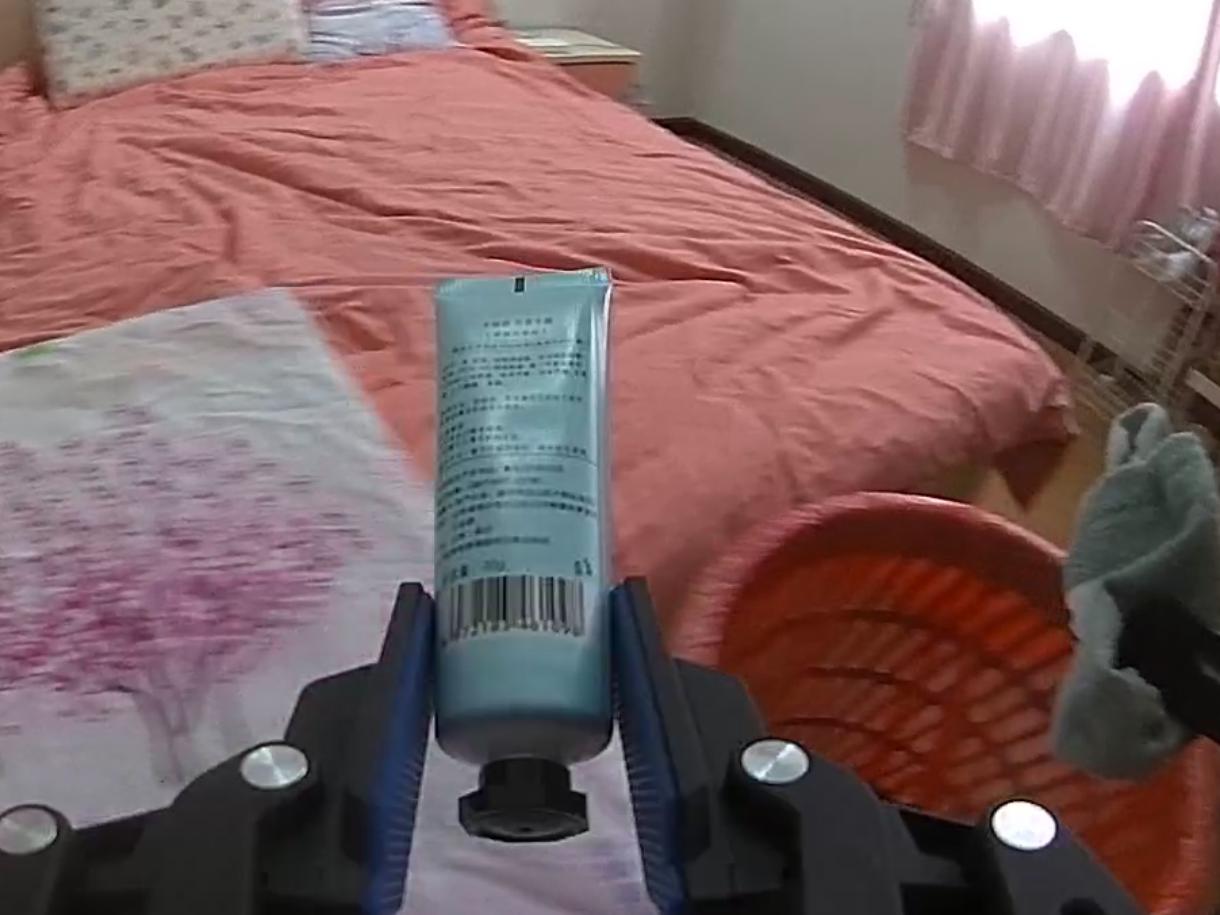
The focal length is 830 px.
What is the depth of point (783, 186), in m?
2.893
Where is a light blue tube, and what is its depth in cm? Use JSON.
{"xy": [522, 475], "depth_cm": 13.1}
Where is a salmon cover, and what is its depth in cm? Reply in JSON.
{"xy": [533, 205], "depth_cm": 131.9}
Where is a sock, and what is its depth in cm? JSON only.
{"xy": [1142, 584], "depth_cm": 13.4}
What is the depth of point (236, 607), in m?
0.306
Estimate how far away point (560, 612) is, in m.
0.113
